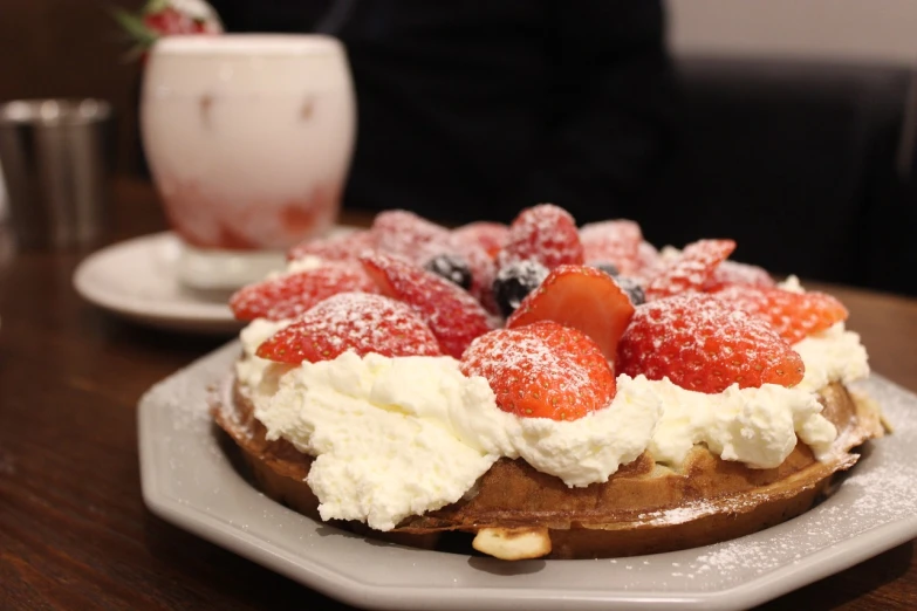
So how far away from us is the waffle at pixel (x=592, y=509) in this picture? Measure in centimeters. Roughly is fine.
32 centimeters
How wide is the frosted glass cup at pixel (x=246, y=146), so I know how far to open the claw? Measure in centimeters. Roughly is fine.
8 centimeters
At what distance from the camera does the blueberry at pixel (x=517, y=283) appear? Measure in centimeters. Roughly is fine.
38 centimeters
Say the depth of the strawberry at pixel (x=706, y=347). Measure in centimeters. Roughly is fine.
34 centimeters
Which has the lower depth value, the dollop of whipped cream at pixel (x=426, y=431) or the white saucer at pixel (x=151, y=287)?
the dollop of whipped cream
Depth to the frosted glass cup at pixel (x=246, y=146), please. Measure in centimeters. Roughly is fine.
55 centimeters
